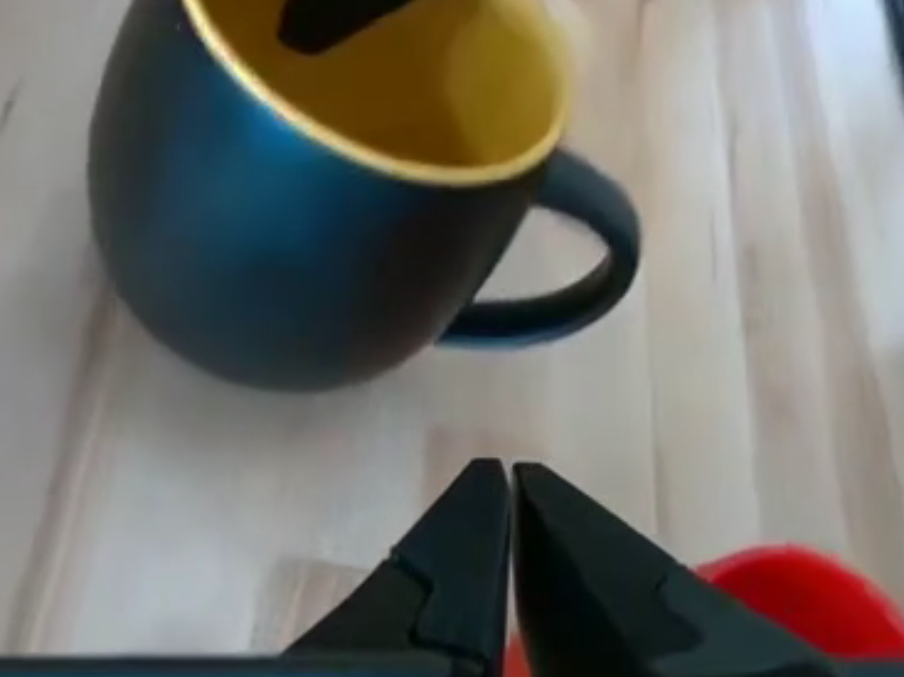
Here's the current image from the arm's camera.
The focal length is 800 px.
1. If this photo were mirrored horizontally, would the handle appear to the left or right of the dark mug? Format: JSON
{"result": "left"}
2. To avoid crossing, the arm entering from the image's right edge should take which object, the handle or the dark mug? Format: JSON
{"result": "the handle"}
